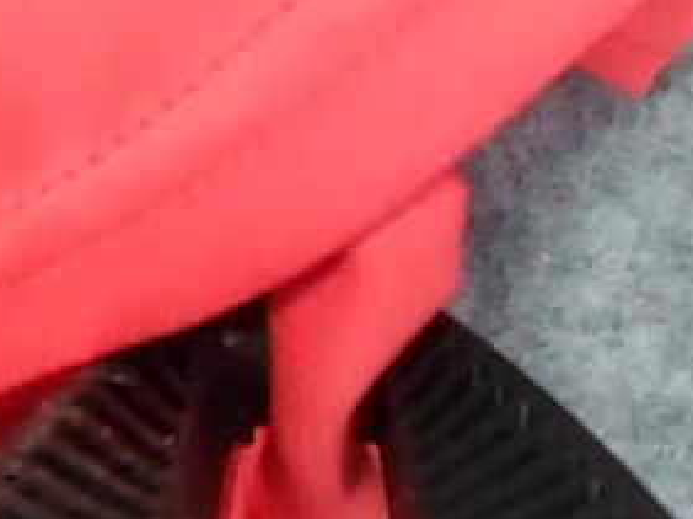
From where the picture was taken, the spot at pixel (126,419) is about 106 mm away.
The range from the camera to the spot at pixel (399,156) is 102 mm.
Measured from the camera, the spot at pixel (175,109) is 105 mm away.
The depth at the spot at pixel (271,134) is 103 mm.
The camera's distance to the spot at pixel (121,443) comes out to 104 mm.
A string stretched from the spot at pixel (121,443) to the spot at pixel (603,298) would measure 57 mm.
